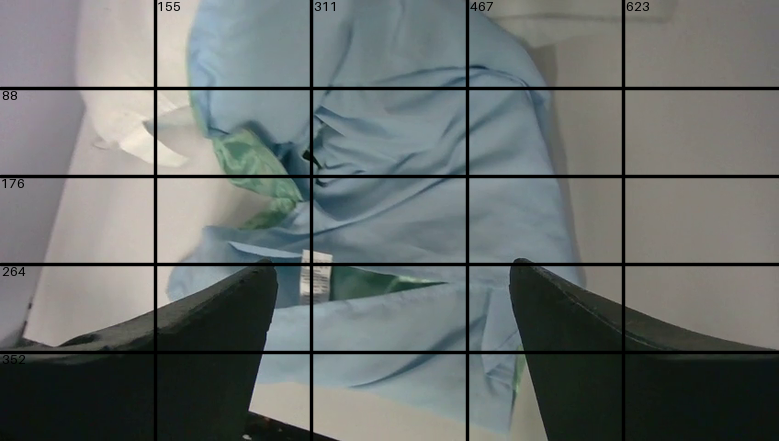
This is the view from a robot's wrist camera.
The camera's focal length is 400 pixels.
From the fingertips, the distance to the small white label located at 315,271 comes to 26 centimetres.
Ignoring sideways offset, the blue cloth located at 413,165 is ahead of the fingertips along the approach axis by 23 centimetres.
